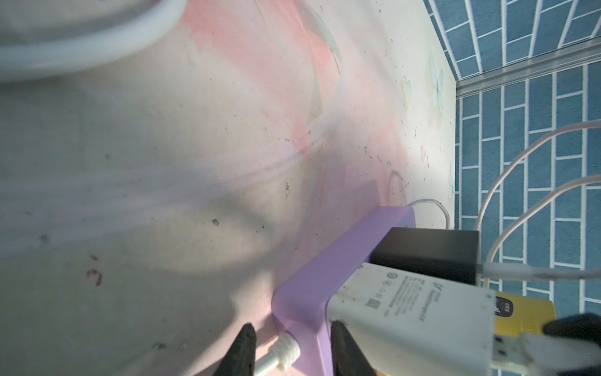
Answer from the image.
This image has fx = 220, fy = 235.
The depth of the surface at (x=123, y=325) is 0.07 m.
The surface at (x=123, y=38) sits 0.07 m from the camera.
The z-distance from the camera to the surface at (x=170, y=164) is 0.08 m.
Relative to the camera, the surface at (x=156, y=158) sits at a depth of 0.08 m.
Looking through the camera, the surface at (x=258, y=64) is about 0.11 m away.
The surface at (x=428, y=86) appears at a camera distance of 0.37 m.
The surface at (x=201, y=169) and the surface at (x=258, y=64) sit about 0.06 m from each other.
